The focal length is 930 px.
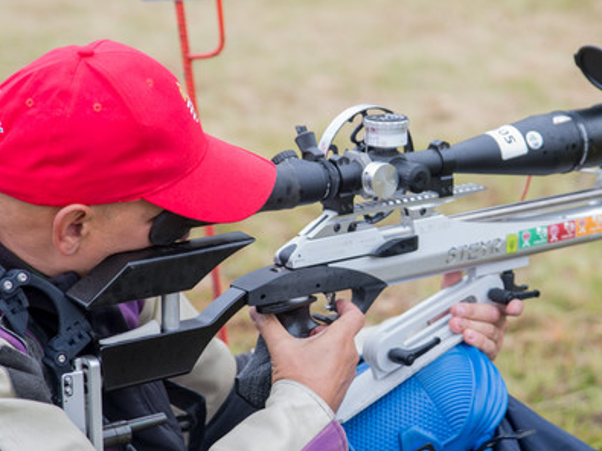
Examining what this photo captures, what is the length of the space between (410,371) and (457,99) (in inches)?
258

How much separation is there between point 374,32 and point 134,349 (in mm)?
9923

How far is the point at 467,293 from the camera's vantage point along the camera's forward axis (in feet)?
8.59

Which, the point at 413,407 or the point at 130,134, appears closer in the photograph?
the point at 130,134

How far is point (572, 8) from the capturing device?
40.4ft

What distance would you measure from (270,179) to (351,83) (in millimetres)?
7459

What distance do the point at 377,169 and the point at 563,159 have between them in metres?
0.66

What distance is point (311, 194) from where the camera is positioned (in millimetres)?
2262

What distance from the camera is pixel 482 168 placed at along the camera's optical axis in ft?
8.18

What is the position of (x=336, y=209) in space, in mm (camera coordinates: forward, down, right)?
(2329, -40, 88)

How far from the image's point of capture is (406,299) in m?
5.17

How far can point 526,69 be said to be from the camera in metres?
9.77

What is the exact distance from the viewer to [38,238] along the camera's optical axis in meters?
1.96

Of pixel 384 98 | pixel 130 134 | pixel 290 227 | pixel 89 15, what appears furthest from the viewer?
pixel 89 15

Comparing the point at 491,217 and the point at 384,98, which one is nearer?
the point at 491,217

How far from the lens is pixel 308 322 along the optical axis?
229 cm

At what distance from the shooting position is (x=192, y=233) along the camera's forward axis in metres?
5.25

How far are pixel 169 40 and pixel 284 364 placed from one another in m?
9.55

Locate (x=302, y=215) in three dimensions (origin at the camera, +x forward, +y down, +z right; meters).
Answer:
(6.25, -0.07, 0.01)

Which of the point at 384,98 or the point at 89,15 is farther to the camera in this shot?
the point at 89,15

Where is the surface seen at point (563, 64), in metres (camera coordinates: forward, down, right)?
(10.00, -1.78, 2.88)

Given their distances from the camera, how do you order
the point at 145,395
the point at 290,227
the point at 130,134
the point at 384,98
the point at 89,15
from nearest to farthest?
the point at 130,134 → the point at 145,395 → the point at 290,227 → the point at 384,98 → the point at 89,15

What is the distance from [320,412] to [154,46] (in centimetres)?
934
